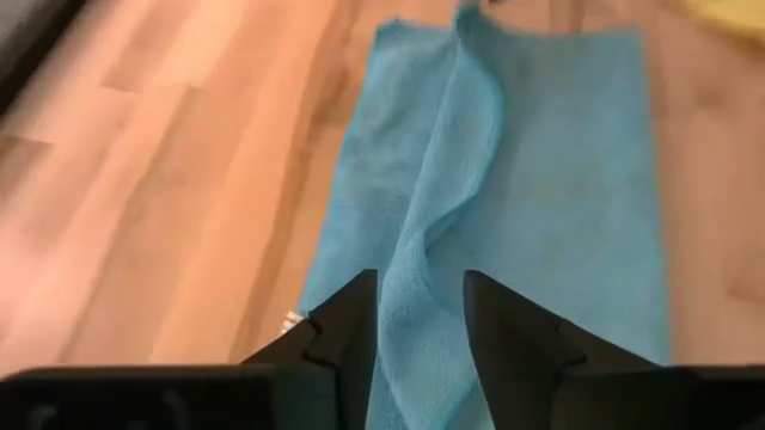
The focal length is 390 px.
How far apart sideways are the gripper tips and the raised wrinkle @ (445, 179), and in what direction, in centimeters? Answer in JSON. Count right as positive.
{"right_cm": 2.7}
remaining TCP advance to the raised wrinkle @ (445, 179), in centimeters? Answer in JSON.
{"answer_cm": 14.5}
